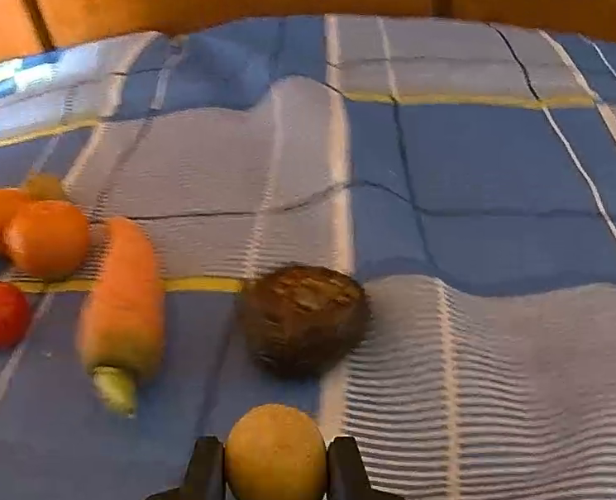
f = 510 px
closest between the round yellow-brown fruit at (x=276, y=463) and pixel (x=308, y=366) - the round yellow-brown fruit at (x=276, y=463)
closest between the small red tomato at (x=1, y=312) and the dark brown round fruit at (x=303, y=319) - the dark brown round fruit
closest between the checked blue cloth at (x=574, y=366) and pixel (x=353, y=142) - the checked blue cloth at (x=574, y=366)
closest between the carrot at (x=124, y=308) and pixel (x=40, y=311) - the carrot at (x=124, y=308)
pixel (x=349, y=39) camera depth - 36.1 cm
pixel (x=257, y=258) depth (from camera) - 21.5 cm
